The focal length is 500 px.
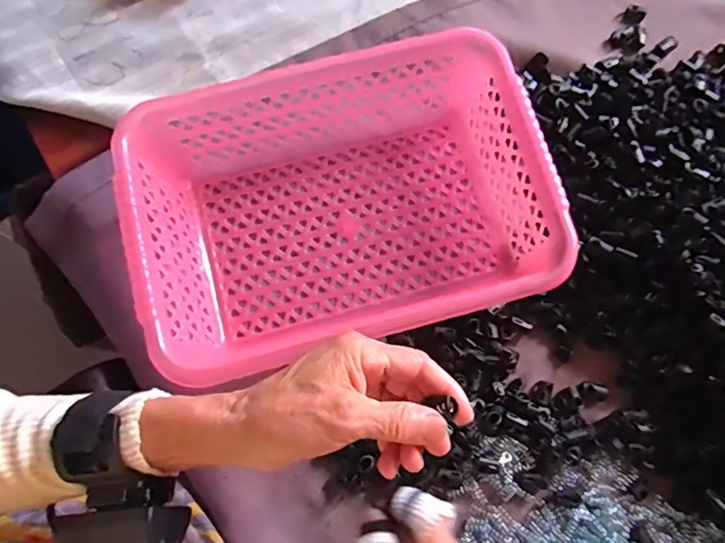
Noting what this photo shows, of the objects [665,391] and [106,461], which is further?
[665,391]

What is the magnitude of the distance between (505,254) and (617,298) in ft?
0.316

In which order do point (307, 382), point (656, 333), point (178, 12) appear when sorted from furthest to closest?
point (178, 12) > point (656, 333) > point (307, 382)

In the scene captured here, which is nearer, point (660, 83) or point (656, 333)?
point (656, 333)

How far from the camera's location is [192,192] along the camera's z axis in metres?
0.451

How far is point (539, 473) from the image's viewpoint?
36.9cm

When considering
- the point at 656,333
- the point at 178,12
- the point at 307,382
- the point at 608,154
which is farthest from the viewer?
the point at 178,12

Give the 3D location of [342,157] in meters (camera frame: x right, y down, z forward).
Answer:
(-0.016, -0.102, 0.456)

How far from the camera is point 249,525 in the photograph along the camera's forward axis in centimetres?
37.2

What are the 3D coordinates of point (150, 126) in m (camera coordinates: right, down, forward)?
(-0.162, -0.111, 0.401)

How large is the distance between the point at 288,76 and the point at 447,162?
153 mm

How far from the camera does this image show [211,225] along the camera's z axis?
0.443 meters

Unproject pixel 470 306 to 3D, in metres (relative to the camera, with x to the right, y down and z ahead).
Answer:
(0.078, 0.025, 0.349)

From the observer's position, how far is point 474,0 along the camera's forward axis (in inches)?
19.08

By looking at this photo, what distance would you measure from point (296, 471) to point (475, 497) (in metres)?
0.141

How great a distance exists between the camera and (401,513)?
0.314 meters

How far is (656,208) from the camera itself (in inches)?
15.02

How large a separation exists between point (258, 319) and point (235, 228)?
3.30 inches

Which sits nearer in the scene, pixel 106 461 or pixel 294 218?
pixel 106 461

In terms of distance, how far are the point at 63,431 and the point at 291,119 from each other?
281mm

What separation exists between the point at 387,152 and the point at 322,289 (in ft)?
0.454

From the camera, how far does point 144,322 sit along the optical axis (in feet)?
1.141

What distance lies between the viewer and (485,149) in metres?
0.426
